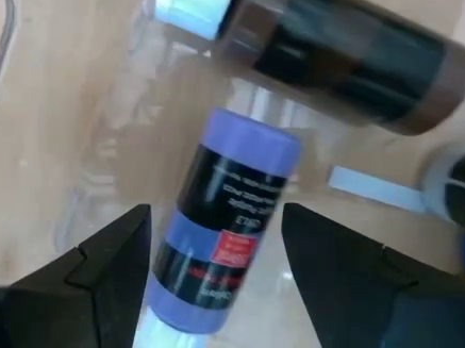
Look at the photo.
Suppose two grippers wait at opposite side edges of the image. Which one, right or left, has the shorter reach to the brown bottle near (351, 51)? right
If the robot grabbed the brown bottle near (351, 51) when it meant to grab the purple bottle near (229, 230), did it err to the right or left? right
